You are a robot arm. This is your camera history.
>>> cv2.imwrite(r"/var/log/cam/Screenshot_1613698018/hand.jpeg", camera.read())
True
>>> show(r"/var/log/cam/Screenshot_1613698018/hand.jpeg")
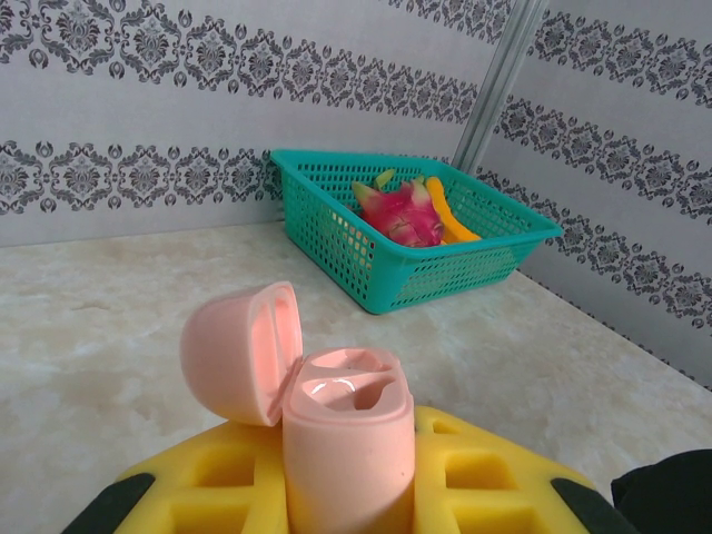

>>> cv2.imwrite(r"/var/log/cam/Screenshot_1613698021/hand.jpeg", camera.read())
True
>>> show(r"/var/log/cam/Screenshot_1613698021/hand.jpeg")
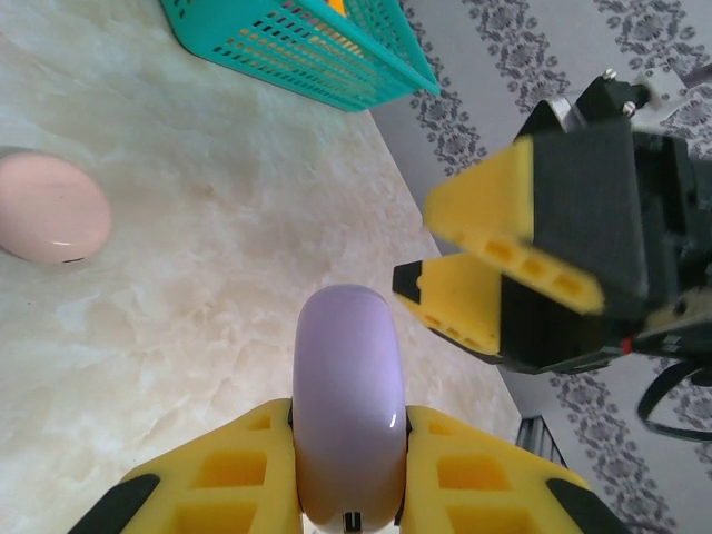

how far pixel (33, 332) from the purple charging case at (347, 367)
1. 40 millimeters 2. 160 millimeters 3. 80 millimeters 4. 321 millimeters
2. 160 millimeters
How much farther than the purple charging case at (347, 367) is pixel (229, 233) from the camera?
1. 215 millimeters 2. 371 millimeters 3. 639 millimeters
1. 215 millimeters
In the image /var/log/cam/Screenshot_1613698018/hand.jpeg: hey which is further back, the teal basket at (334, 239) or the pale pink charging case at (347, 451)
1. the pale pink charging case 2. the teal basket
2. the teal basket
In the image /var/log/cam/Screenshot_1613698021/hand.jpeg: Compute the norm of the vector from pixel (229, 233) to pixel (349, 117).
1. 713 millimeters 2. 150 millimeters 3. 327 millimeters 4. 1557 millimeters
3. 327 millimeters
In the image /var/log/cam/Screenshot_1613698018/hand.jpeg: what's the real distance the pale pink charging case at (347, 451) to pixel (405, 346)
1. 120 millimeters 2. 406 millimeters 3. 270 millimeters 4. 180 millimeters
2. 406 millimeters
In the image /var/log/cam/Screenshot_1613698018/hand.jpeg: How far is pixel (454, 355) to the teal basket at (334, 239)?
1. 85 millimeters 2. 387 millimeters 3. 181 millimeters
3. 181 millimeters
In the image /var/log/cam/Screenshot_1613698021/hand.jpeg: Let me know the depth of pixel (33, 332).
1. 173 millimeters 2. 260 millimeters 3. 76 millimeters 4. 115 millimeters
1. 173 millimeters
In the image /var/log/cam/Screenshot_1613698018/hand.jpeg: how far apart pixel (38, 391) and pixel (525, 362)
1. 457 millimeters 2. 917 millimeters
1. 457 millimeters
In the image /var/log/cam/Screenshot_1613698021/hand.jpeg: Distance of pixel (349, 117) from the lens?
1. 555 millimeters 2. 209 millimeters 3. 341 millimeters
1. 555 millimeters
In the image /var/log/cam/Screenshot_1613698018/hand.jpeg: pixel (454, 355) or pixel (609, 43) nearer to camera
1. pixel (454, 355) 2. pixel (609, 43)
1. pixel (454, 355)
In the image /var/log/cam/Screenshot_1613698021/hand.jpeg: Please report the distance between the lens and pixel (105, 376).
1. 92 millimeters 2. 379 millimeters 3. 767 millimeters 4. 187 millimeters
4. 187 millimeters
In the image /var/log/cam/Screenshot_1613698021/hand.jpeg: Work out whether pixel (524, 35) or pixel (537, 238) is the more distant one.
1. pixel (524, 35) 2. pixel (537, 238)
1. pixel (524, 35)
